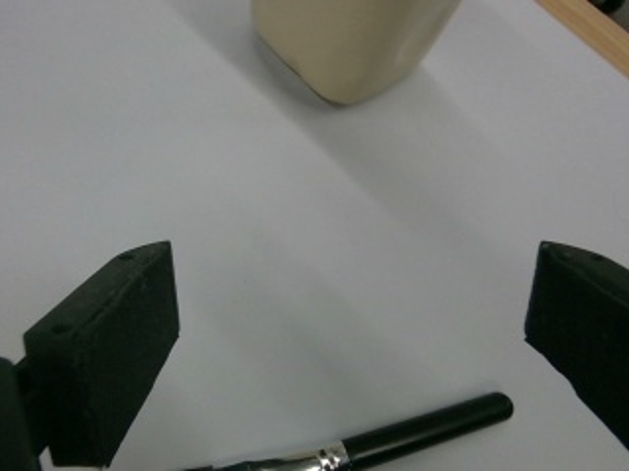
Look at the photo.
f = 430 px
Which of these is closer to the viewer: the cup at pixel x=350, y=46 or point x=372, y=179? the cup at pixel x=350, y=46
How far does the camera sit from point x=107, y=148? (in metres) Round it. 0.18 m
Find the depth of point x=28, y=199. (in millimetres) 166 mm
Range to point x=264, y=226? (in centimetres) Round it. 19 cm
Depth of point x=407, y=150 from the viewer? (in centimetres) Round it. 22 cm
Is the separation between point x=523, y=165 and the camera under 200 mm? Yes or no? no
